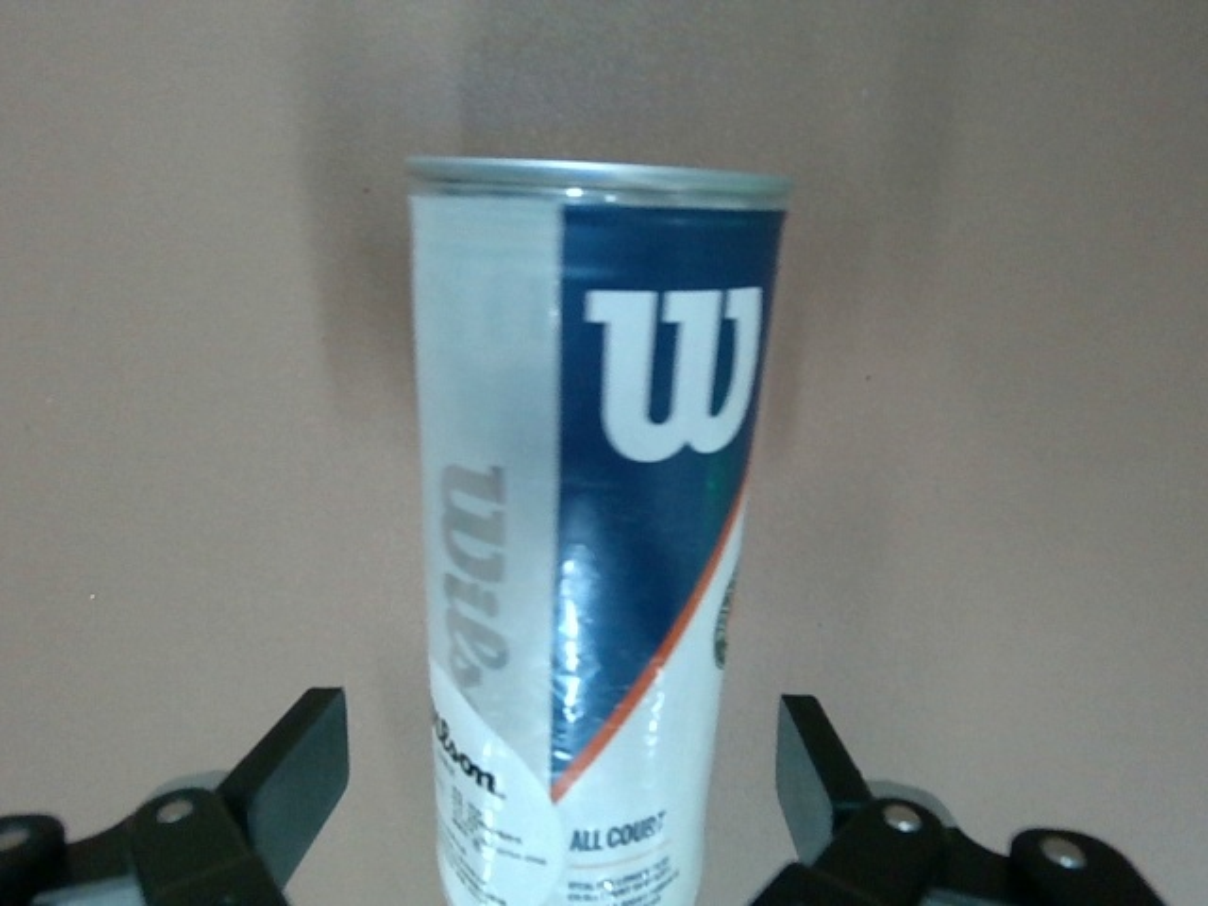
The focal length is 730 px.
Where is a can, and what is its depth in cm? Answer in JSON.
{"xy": [593, 297], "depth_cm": 12.0}
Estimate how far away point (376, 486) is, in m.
0.212
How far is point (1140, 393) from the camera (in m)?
0.200
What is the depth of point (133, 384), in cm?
20.1
